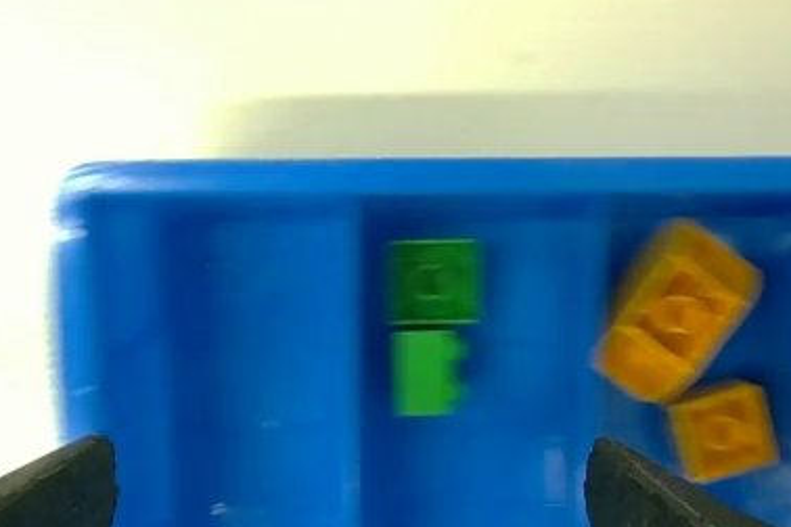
### Would it be wrong to say the gripper is to the right of the yellow brick at pixel 720,423 in the wrist camera image?
(A) no
(B) yes
B

### If I flick the yellow brick at pixel 720,423 sideways toward whichever left-or-right border of the image is farthest, does it go right or left?
(A) right
(B) left
B

